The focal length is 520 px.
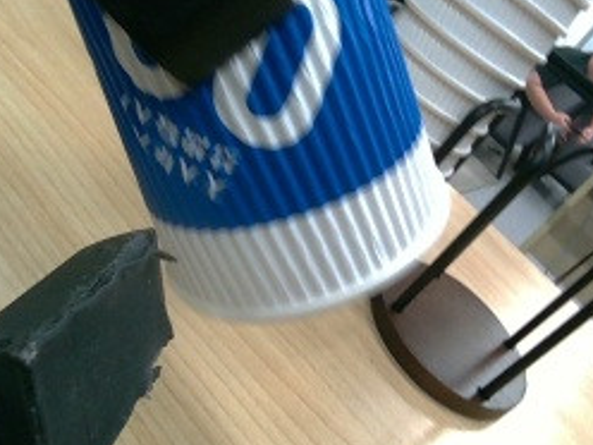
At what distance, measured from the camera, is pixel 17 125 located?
0.254 meters

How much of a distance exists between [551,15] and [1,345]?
9.44 inches

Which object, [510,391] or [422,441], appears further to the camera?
[510,391]

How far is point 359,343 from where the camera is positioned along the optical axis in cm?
26.4

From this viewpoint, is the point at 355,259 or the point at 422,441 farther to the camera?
the point at 422,441

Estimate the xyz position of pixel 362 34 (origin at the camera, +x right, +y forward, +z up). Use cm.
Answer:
(1.2, 8.9, 3.2)

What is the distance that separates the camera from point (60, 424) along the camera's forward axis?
72 mm

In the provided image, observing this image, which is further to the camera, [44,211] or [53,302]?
[44,211]

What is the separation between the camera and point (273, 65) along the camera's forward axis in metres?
0.084

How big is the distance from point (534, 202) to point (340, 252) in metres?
3.442

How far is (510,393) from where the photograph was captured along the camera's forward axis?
276mm

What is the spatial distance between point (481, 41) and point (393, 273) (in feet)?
0.556

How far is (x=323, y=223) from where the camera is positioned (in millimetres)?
96

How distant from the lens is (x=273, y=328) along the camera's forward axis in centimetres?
24.0

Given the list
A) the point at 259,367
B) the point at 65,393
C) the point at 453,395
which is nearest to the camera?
the point at 65,393

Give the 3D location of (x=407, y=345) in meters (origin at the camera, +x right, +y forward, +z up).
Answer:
(0.058, 0.263, -0.064)

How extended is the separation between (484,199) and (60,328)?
2.836 meters

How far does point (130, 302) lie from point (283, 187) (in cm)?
3.2

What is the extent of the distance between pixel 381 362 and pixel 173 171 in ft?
0.636

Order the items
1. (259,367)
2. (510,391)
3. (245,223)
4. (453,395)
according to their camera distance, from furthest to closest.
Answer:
(510,391) → (453,395) → (259,367) → (245,223)

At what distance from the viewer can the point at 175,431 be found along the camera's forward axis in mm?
180

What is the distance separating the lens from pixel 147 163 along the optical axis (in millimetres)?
100

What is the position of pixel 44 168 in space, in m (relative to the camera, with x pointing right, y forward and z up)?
(-0.110, 0.242, 0.024)
